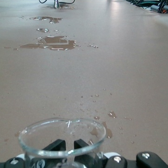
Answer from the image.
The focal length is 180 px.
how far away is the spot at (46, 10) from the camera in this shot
The spot at (46, 10) is at a depth of 36.8 inches.
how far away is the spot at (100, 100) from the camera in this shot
The spot at (100, 100) is at a depth of 9.8 inches.
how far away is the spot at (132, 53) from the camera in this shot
The spot at (132, 53) is at a depth of 16.0 inches.
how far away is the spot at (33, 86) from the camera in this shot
The spot at (33, 86) is at a depth of 10.9 inches.
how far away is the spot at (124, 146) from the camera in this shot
The spot at (124, 146) is at a depth of 7.2 inches.
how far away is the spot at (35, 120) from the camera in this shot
The spot at (35, 120) is at a depth of 8.4 inches.
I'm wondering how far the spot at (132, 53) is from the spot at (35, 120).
A string stretched from the spot at (35, 120) to the spot at (132, 53) would measure 11.0 inches.
